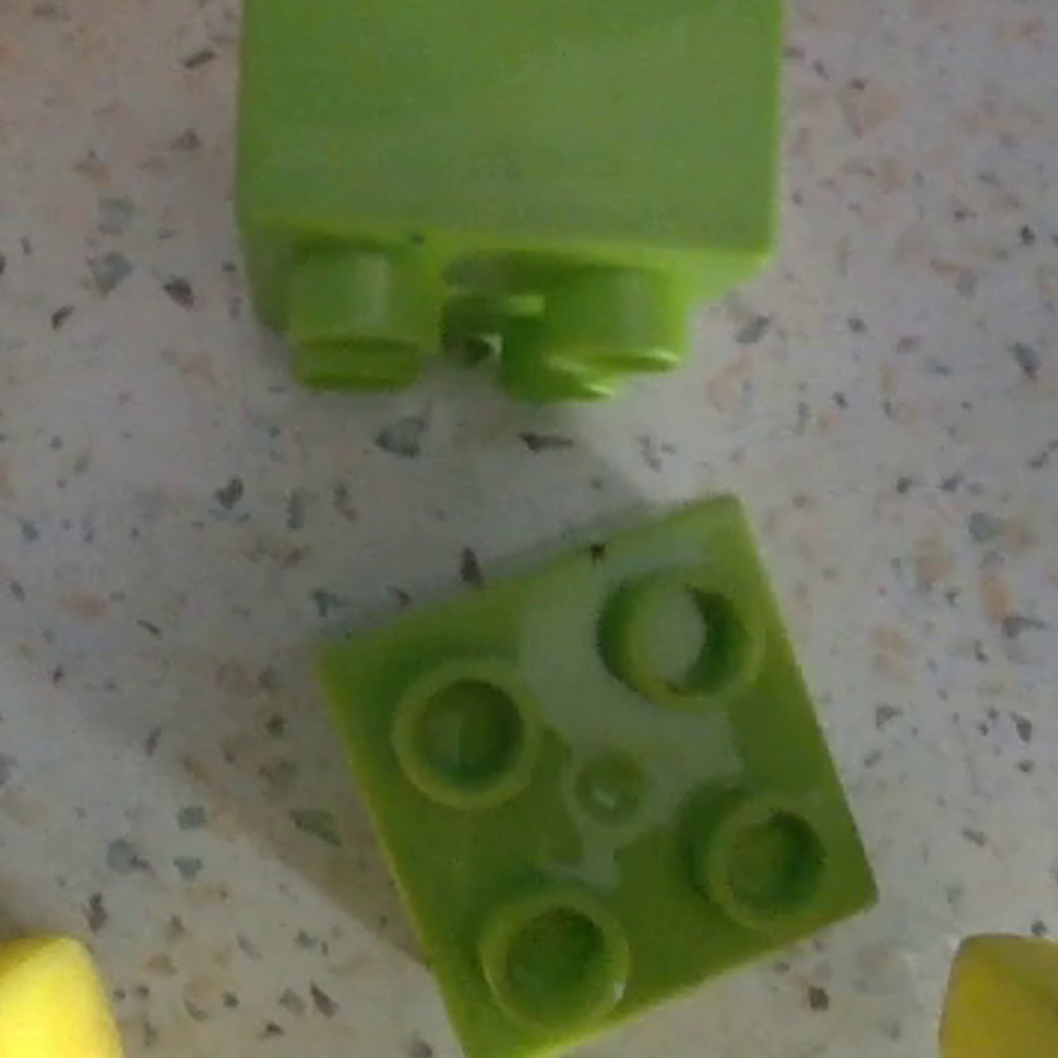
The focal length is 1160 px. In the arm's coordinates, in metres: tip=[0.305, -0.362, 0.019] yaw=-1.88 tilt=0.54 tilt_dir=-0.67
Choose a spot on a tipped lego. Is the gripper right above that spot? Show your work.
Tipped lego: at (511, 141)
Going straight down, the gripper lands at: (510, 993)
Error right in the picture ≈ -0.006 m
Error up in the picture ≈ 0.057 m
Picture right, in the arm's axes = (cos(yaw), sin(yaw)) = (cos(-1.88), sin(-1.88)) = (-0.304, -0.953)
Picture up, in the arm's axes = (-sin(yaw), cos(yaw)) = (0.953, -0.304)
Move = error right × picture right + error up × picture up = -0.006 × (-0.304, -0.953) + 0.057 × (0.953, -0.304) = (0.056, -0.012) m
New position = tip + move = (0.305, -0.362) + (0.056, -0.012) = (0.361, -0.374) m
Distance to move = √(0.056² + (-0.012)²) = 0.057 m
Lined up (within 0.02 m)? 0.057 ≥ 0.02, so no
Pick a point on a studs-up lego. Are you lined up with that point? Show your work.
Studs-up lego: at (603, 785)
Going straight down, the gripper lands at: (510, 993)
Error right in the picture ≈ 0.003 m
Error up in the picture ≈ 0.019 m
Picture right, in the arm's axes = (cos(yaw), sin(yaw)) = (cos(-1.88), sin(-1.88)) = (-0.304, -0.953)
Picture up, in the arm's axes = (-sin(yaw), cos(yaw)) = (0.953, -0.304)
Move = error right × picture right + error up × picture up = 0.003 × (-0.304, -0.953) + 0.019 × (0.953, -0.304) = (0.017, -0.009) m
New position = tip + move = (0.305, -0.362) + (0.017, -0.009) = (0.322, -0.371) m
Distance to move = √(0.017² + (-0.009)²) = 0.019 m
Lined up (within 0.02 m)? 0.019 < 0.02, so yes
